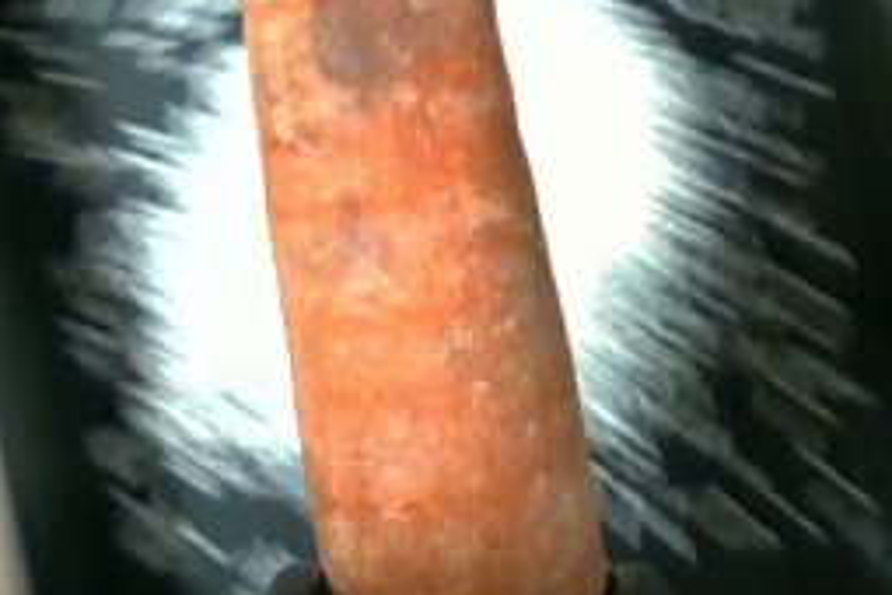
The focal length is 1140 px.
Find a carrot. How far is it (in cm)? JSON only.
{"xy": [439, 421], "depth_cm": 8.6}
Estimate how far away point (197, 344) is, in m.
0.242
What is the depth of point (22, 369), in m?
0.236
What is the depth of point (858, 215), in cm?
25.4
